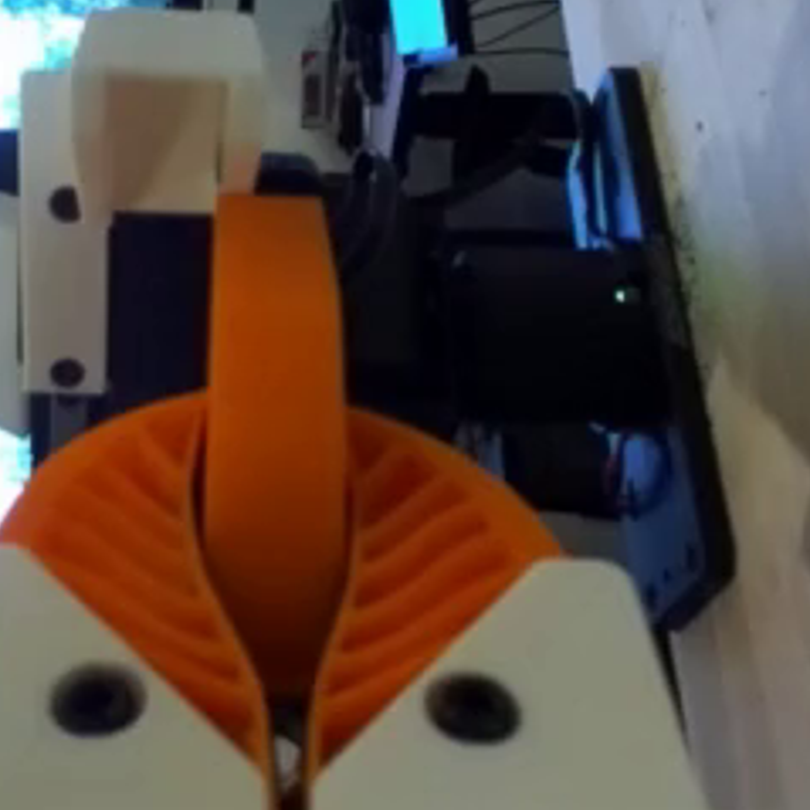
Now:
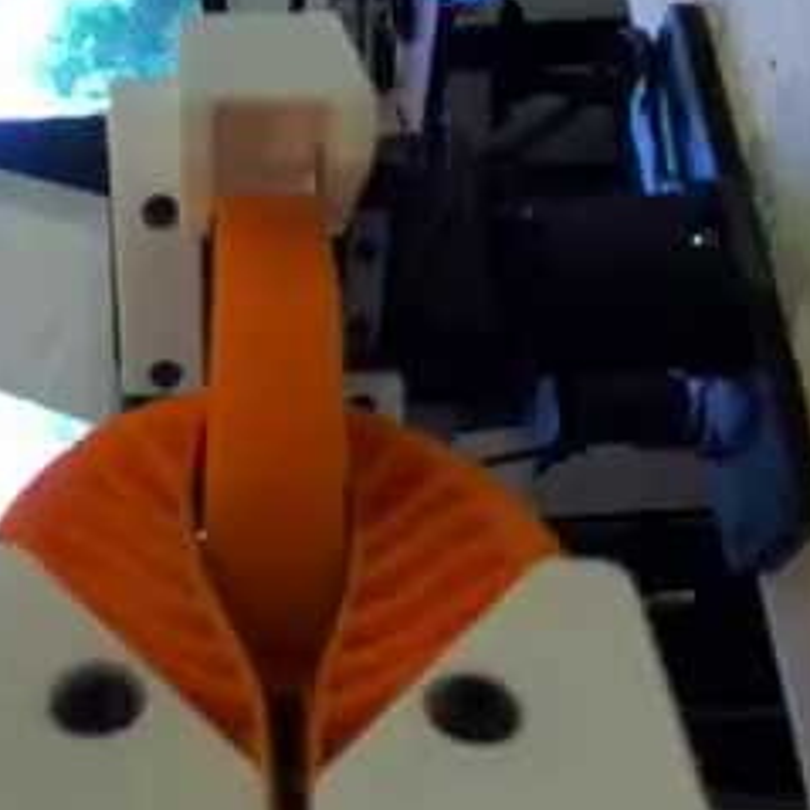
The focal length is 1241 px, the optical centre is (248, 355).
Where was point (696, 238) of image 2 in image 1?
[620, 295]
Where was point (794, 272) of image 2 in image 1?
[710, 330]
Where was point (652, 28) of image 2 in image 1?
[591, 90]
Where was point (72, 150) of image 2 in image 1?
out of view
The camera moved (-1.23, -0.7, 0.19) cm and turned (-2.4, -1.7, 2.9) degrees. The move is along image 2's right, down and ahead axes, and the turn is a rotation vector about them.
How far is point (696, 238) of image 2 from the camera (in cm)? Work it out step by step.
Same point in image 1: (620, 295)
Lens distortion: small
Corrected for the turn = (620, 295) rotated by (2.4, 1.7, -2.9) degrees = (657, 222)
Disparity in x = 657 - 696 = -39 px
Pixels from centre = 657 - 248 = 409 px
Depth = (focal length · move right - pixels from centre · move ahead) / disparity = (1241 · (-1.23) - 409 · 0.19) / (-39) = (-1526.43 - 77.71) / (-39) = -1604.14 / (-39) = 41.1 cm
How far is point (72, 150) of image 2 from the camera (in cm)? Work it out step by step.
Same point in image 1: out of view, so can't triangulate
Estimated depth ≈ 34.4 cm
